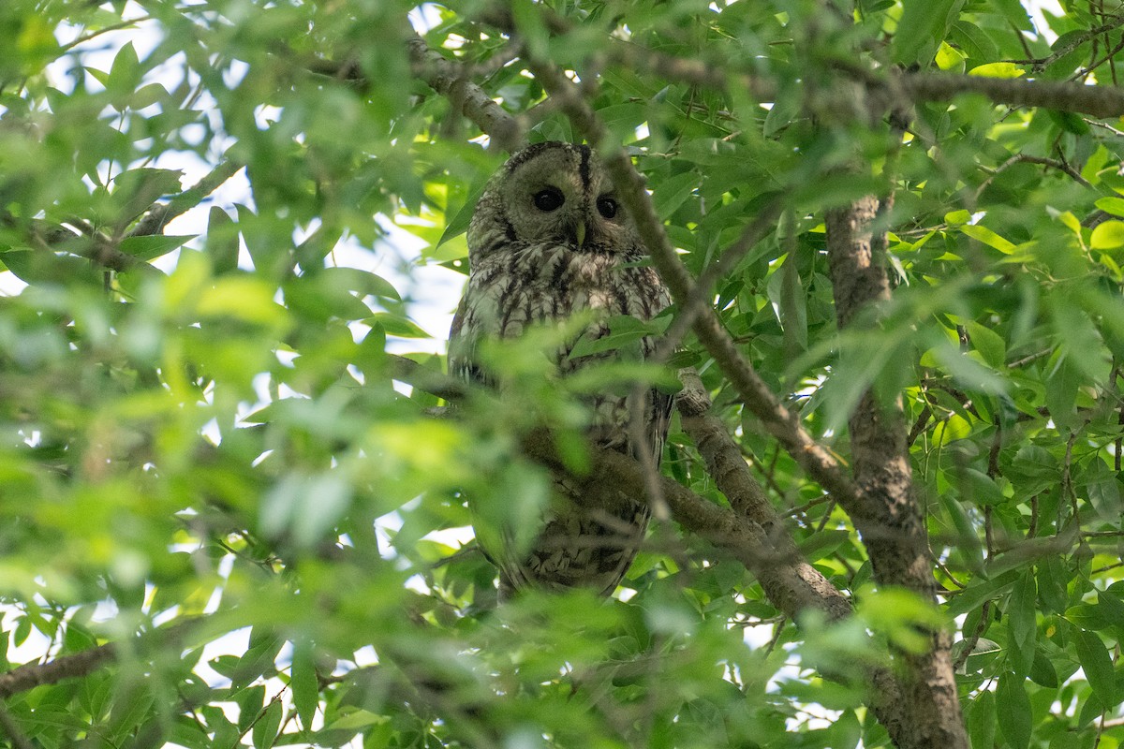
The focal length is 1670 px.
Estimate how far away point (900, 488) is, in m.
1.01
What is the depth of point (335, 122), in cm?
82.2
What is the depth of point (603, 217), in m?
1.48
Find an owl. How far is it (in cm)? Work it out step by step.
Pixel: (553, 281)
Opposite edges: (543, 142), (586, 587)
Size in the image = sqrt((586 - 543)^2 + (587 - 142)^2) = 447 px
True size ≈ 38.0 cm
Depth = focal length * true size / size in the image = 1670 * 38.0 / 447 = 142.0 cm
